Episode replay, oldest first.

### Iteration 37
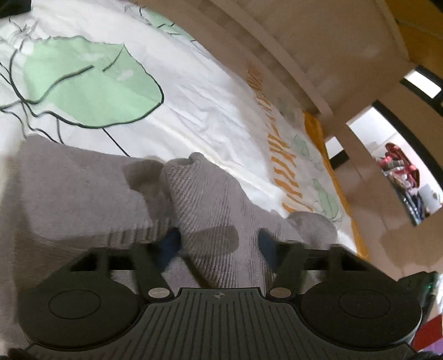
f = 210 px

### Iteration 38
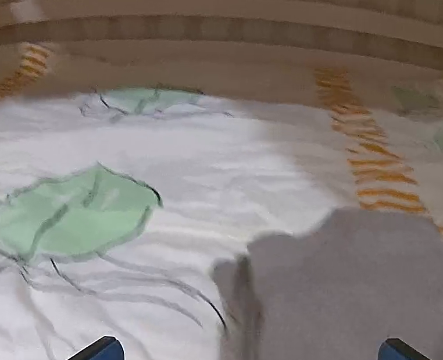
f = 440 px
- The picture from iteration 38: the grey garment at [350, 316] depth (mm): 298
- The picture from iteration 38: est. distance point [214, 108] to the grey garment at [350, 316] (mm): 614
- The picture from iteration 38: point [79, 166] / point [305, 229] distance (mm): 364
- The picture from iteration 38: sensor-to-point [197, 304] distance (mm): 371
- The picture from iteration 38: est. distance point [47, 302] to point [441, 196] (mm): 534
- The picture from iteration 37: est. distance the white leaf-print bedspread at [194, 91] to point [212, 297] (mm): 374
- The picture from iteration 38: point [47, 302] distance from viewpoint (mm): 368
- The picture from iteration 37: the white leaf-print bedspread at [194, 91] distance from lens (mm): 363
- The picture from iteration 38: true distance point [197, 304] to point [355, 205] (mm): 283
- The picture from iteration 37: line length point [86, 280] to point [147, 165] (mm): 118
